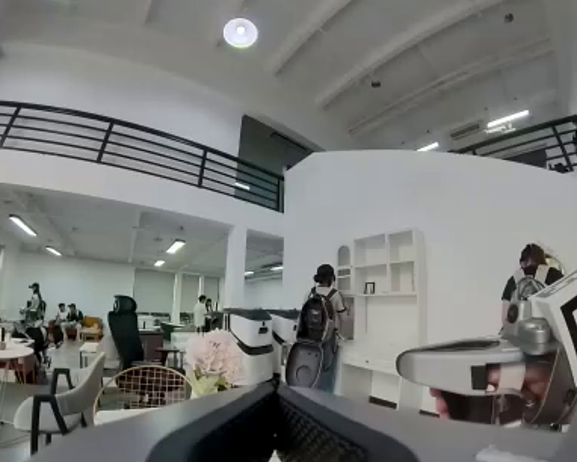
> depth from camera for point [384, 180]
About 2.9m from the camera.
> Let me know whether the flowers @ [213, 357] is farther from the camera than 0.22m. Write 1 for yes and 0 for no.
1
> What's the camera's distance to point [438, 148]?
6.3m or so.
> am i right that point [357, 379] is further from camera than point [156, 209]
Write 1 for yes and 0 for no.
0
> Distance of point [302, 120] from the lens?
That's 5.7m.
